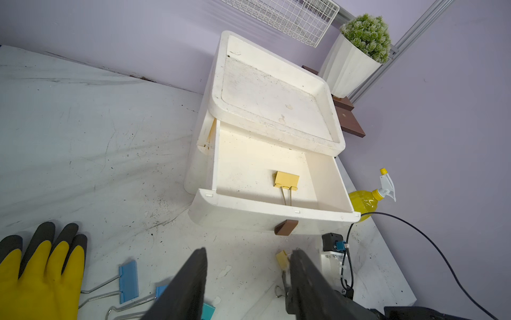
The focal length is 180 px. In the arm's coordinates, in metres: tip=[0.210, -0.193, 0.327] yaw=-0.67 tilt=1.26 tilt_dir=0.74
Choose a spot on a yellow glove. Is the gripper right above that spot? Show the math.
Yellow glove: at (40, 279)
Going straight down, the gripper lands at: (169, 311)
Offset right in the picture ~ -0.182 m
Offset up in the picture ~ 0.023 m
Picture right, in the arm's axes = (cos(yaw), sin(yaw)) = (cos(-0.67), sin(-0.67)) = (0.784, -0.621)
Picture up, in the arm's axes = (-sin(yaw), cos(yaw)) = (0.621, 0.784)
Move = offset right * picture right + offset up * picture up = -0.182 * (0.784, -0.621) + 0.023 * (0.621, 0.784) = (-0.128, 0.131) m
New position = tip + move = (0.210, -0.193) + (-0.128, 0.131) = (0.082, -0.062) m
Length of the move = sqrt((-0.128)**2 + 0.131**2) = 0.183 m
Lined up (within 0.02 m)? 0.183 >= 0.02, so no
